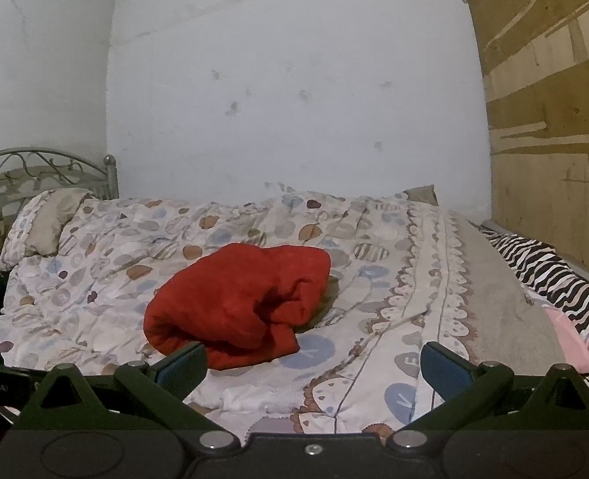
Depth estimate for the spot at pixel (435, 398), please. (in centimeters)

24.3 centimeters

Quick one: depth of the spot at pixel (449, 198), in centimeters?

157.8 centimeters

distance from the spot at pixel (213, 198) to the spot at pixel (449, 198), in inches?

51.2 inches

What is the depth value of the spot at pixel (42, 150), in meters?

1.375 meters

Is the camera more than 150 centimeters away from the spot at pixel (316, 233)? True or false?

false

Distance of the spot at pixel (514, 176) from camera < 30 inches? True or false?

false

